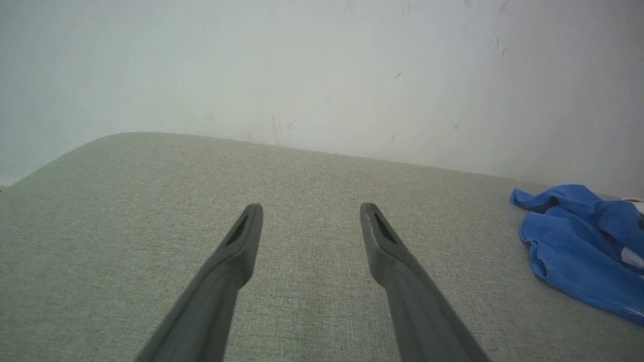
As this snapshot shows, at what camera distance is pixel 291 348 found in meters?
0.158

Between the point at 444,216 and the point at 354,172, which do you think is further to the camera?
the point at 354,172

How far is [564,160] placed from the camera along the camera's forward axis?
55.5 centimetres

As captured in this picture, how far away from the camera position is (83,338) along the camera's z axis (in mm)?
149

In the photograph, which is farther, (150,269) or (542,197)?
(542,197)

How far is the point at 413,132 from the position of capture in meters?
0.542

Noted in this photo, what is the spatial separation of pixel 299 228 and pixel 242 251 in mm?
165

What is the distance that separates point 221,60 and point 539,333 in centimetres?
58.4

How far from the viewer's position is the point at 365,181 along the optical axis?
34.2 cm

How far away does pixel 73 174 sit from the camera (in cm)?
29.2

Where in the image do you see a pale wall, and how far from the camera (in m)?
(322, 75), 0.490 m

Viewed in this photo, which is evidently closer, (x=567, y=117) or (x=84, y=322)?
(x=84, y=322)

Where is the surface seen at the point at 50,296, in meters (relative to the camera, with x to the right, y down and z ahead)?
(-0.192, 0.086, 0.166)

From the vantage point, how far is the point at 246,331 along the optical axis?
16.4 cm

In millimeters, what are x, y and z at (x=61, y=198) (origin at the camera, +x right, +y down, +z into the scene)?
(-274, 24, 252)

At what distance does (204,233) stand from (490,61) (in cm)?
55.0

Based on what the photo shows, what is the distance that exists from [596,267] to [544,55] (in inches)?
16.14

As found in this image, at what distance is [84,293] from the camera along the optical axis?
0.171 m

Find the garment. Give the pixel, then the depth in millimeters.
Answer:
(578, 241), 235 millimeters
